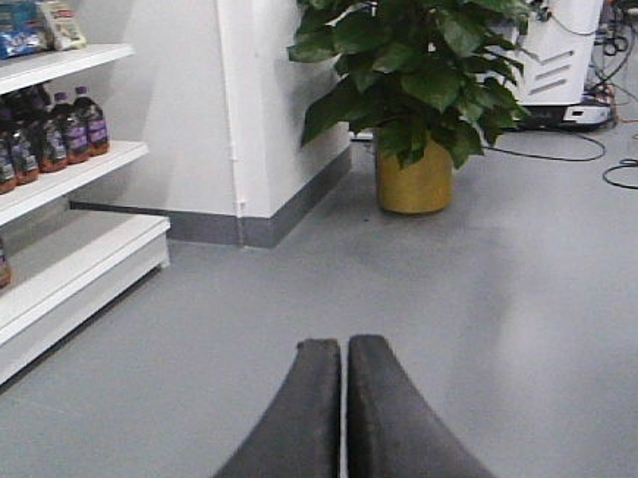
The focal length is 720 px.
Which is farther from the spot the photo was taken from, point [426, 137] or point [313, 361]? Probably point [426, 137].
Quick one: depth of point [207, 299]? No need to be exact. Its depth is about 2.2 m.
How far is point [368, 433] from me, looking through this camera? No need to be exact. The camera is 0.1 m from point [368, 433].
Which has the larger distance to the camera, point [484, 226] or point [211, 402]? Point [484, 226] is the farther one.
the depth at point [151, 72]? No need to be exact. 2.5 m.
Point [207, 299] is how far from point [151, 72]? No need to be exact. The distance is about 0.8 m.
